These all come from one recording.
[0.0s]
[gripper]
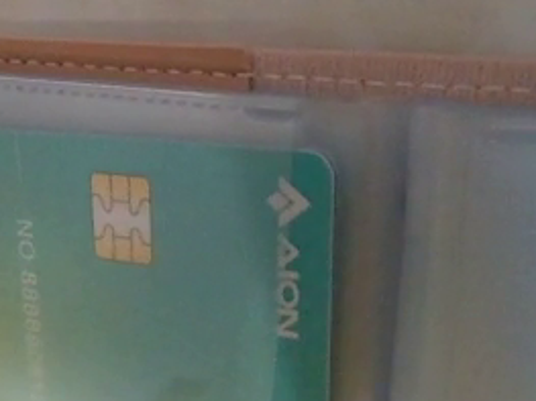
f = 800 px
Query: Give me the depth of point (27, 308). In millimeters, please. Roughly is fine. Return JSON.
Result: {"estimate_mm": 107}
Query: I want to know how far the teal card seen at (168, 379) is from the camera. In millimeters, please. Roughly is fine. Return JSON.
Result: {"estimate_mm": 101}
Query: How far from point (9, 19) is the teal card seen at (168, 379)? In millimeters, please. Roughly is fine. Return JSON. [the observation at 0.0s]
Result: {"estimate_mm": 52}
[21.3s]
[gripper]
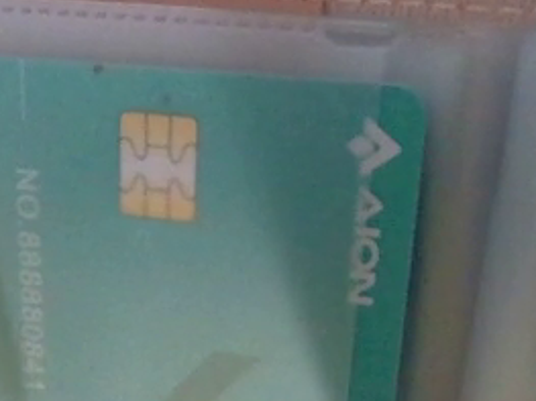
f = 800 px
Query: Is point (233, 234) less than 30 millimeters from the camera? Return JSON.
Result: {"estimate": false}
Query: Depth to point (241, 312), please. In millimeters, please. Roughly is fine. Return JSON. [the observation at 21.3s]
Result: {"estimate_mm": 85}
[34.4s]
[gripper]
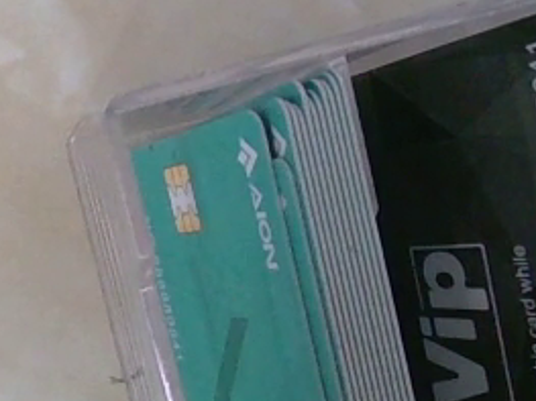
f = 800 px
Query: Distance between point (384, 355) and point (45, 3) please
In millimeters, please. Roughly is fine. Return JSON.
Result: {"estimate_mm": 100}
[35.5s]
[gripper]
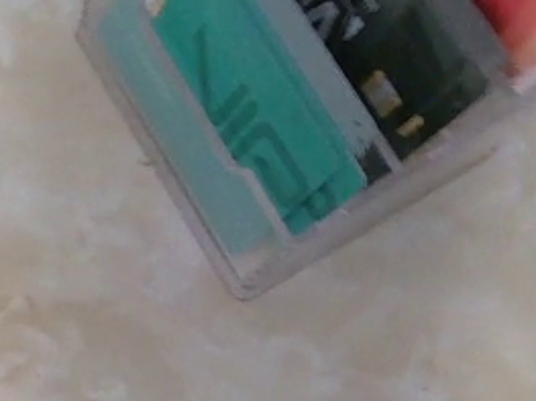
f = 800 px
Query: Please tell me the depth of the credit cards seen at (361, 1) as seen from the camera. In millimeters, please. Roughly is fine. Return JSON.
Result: {"estimate_mm": 214}
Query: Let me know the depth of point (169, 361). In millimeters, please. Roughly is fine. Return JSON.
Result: {"estimate_mm": 243}
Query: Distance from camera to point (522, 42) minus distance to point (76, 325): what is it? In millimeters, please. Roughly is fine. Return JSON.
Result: {"estimate_mm": -43}
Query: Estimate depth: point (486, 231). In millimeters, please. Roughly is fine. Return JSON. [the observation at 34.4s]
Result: {"estimate_mm": 111}
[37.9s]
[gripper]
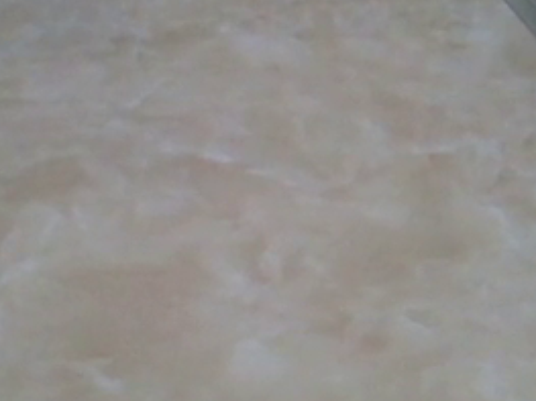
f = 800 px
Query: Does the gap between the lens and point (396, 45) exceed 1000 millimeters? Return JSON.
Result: {"estimate": false}
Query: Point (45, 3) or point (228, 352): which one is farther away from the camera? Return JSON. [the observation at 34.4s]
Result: {"estimate": "point (45, 3)"}
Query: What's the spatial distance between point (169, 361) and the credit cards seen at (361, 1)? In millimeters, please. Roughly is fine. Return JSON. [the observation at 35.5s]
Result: {"estimate_mm": 118}
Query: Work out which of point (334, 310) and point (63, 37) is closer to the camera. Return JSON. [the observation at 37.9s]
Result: {"estimate": "point (334, 310)"}
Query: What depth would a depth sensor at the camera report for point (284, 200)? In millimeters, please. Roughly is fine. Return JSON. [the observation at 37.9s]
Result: {"estimate_mm": 326}
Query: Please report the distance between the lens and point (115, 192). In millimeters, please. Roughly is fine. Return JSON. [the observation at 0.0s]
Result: {"estimate_mm": 98}
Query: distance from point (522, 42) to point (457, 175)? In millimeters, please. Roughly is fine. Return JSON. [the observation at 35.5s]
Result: {"estimate_mm": 63}
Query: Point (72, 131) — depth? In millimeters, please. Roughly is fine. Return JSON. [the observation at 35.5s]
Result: {"estimate_mm": 258}
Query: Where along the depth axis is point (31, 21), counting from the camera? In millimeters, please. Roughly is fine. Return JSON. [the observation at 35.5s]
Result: {"estimate_mm": 266}
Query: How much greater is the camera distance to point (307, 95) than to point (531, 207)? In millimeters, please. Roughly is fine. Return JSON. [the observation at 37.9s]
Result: {"estimate_mm": 52}
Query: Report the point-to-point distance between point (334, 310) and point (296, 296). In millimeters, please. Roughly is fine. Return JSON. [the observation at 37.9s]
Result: {"estimate_mm": 15}
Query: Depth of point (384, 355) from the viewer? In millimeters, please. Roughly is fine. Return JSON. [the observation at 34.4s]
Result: {"estimate_mm": 106}
